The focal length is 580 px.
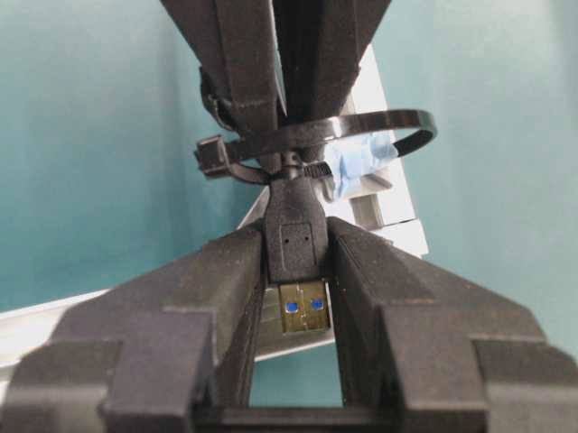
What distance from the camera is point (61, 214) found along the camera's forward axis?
0.624 ft

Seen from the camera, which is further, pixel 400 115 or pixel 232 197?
pixel 232 197

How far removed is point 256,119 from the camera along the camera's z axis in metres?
0.111

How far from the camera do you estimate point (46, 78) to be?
0.647 ft

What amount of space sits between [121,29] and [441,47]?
0.114 metres

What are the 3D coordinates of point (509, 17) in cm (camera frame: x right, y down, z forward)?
(8.4, -7.2, 20.9)

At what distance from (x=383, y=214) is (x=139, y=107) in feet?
0.300

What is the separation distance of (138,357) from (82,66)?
15.8 cm

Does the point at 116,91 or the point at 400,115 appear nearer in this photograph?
the point at 400,115

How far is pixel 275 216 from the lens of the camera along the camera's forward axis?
122mm

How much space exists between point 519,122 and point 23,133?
172 mm

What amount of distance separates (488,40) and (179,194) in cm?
12.4

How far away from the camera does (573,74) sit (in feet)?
0.679

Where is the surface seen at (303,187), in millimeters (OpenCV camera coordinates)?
(5, -6, 123)

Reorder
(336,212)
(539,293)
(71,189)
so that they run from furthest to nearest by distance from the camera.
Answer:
1. (71,189)
2. (336,212)
3. (539,293)

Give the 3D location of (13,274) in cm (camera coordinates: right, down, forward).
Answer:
(-8.6, 2.0, 18.6)

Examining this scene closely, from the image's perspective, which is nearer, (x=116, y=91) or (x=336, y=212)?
(x=336, y=212)

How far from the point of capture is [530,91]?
205 mm

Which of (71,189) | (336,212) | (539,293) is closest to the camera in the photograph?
(539,293)

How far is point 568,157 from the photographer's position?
0.203 metres

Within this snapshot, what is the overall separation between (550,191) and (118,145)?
0.493ft

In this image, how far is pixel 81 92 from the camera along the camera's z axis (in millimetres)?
197

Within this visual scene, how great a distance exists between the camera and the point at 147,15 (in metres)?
0.202
